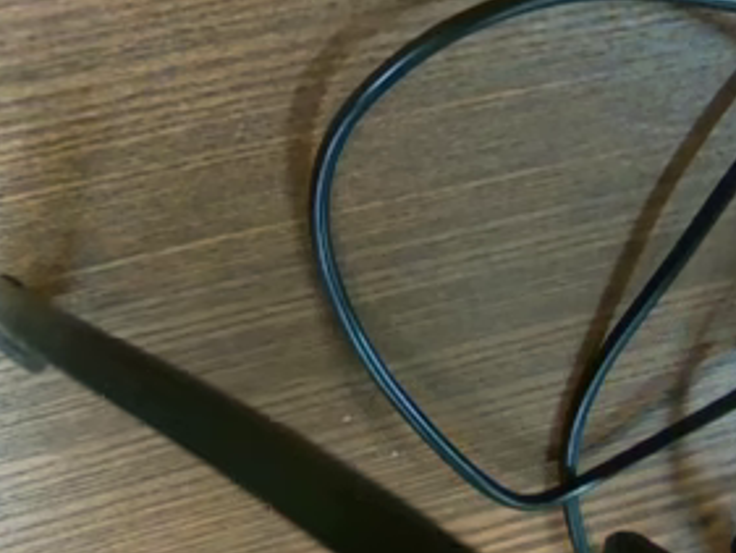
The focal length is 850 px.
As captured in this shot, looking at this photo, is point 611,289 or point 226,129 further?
point 611,289

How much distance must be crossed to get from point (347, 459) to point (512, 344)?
40mm

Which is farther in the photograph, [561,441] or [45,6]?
[561,441]

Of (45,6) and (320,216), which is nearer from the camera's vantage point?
(45,6)

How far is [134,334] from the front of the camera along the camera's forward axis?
0.143m

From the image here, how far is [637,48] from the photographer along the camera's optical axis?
150 mm

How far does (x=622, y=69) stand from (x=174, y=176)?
0.258 ft

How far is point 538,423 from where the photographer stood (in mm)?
184

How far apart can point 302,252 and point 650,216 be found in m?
0.069

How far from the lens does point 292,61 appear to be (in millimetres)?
131

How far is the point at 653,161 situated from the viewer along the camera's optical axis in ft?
0.533

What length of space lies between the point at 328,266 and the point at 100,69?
5.0 centimetres

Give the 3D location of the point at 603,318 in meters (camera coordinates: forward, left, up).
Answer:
(0.176, -0.046, -0.008)

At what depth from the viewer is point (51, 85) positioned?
0.393ft

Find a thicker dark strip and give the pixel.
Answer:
[216, 436]

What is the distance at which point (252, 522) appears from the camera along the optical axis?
0.561ft

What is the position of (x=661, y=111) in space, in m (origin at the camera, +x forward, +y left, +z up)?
(0.158, -0.052, 0.029)

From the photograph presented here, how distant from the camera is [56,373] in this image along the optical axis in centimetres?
14.1
